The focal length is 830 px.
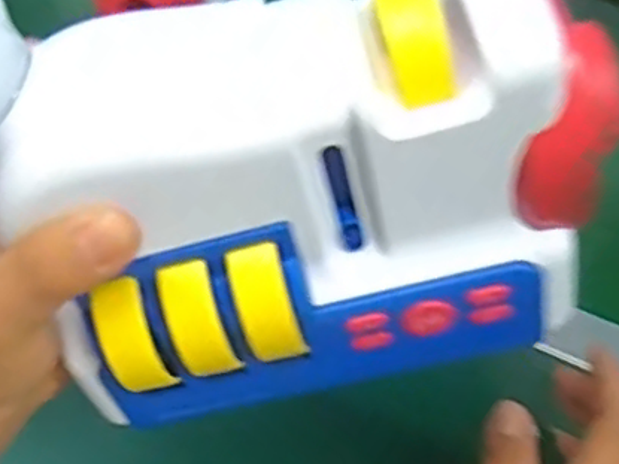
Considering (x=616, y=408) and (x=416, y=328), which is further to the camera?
(x=616, y=408)

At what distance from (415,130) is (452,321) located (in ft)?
0.25

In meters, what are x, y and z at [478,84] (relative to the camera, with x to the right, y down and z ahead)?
(0.048, -0.042, 0.248)

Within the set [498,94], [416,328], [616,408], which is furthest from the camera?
[616,408]

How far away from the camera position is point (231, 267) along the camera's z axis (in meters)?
0.27

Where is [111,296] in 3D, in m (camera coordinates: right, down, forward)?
(-0.067, 0.022, 0.276)

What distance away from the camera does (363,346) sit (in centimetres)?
29.7

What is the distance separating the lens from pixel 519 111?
249mm

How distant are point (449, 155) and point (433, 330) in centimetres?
6.9

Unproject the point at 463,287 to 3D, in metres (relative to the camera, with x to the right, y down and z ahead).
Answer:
(0.051, 0.019, 0.287)

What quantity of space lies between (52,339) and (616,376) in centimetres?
26.8

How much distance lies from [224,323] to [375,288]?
0.174ft

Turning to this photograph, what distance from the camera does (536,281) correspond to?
0.29 m

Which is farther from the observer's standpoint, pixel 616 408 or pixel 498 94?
pixel 616 408

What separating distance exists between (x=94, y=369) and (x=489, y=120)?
16.0 centimetres

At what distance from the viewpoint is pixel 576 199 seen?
10.96 inches

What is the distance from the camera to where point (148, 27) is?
0.930 ft

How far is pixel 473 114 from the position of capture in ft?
0.81

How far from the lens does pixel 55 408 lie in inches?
18.96

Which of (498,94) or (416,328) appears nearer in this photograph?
(498,94)

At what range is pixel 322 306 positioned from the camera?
0.948 ft

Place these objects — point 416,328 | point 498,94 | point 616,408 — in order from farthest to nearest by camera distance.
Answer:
point 616,408 > point 416,328 > point 498,94
